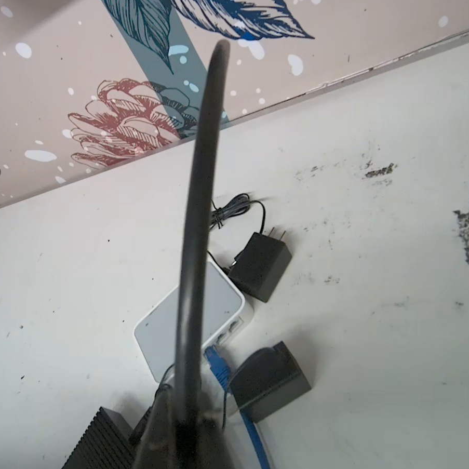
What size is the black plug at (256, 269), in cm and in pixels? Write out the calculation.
Actual size: about 5.2 cm
Endpoints: (244, 292), (274, 238)
Apparent size = sqrt((274 - 244)^2 + (292 - 238)^2) = 62 px
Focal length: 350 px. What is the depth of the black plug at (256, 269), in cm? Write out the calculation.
Distance from the camera = focal length * actual size / apparent size = 350 * 5.2 / 62 = 29.4 cm
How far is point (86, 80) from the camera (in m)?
0.54
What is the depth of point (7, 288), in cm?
54.3
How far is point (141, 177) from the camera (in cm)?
53.4
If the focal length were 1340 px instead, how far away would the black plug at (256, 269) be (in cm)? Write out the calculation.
Distance from the camera = focal length * actual size / apparent size = 1340 * 5.2 / 62 = 112.4 cm
